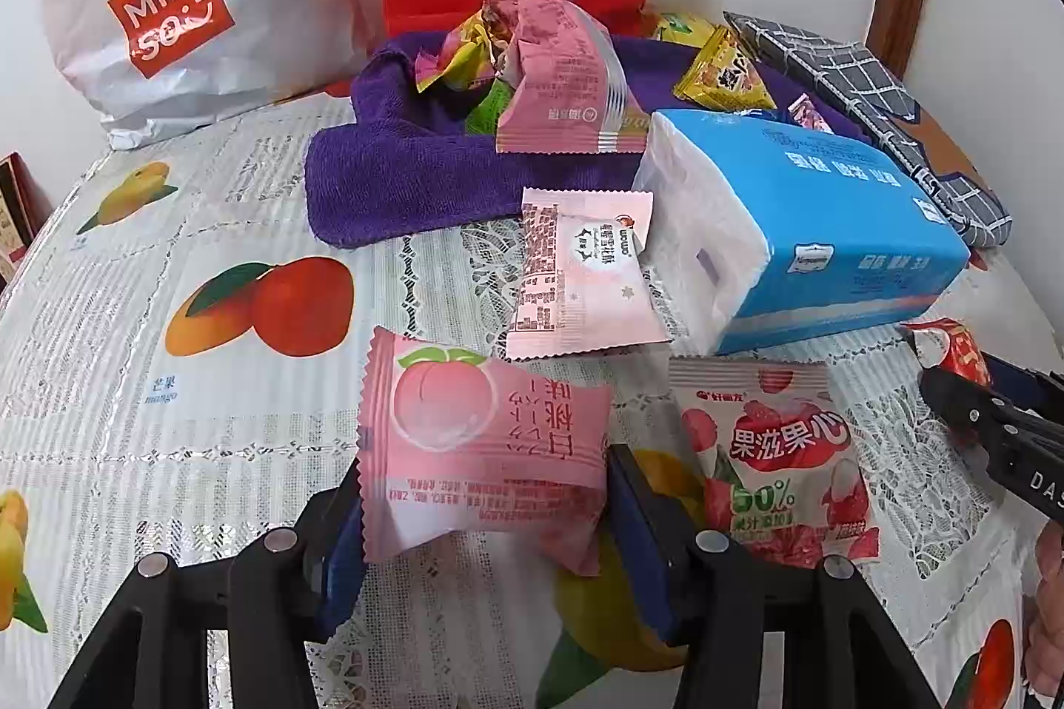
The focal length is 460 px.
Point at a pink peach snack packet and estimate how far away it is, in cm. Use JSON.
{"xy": [468, 442], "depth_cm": 9.5}
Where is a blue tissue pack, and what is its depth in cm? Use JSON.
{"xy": [785, 232], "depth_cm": 11.0}
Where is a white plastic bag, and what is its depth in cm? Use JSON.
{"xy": [192, 5], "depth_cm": 20.0}
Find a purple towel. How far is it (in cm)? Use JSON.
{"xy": [398, 172], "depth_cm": 16.8}
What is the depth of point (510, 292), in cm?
16.8
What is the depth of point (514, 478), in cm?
9.3
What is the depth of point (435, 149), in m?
0.166
